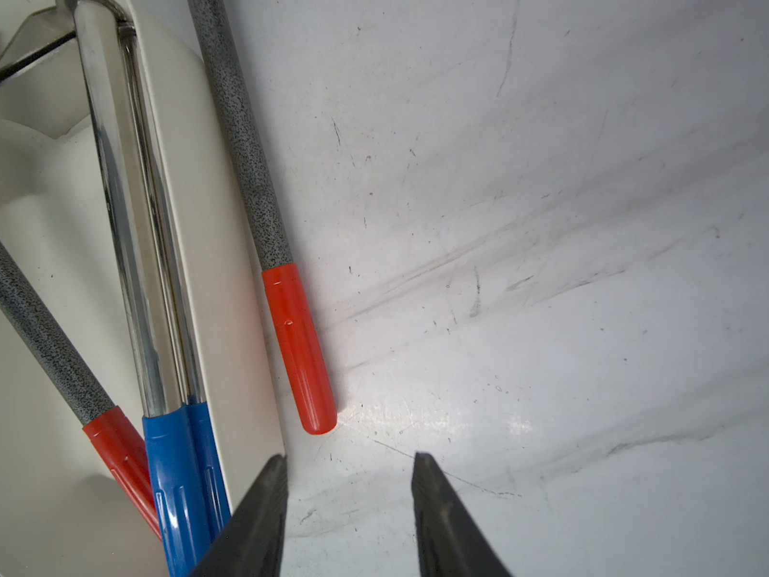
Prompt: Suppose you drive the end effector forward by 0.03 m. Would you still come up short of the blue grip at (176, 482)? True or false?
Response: True

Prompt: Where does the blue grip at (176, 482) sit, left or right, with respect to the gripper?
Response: The answer is left.

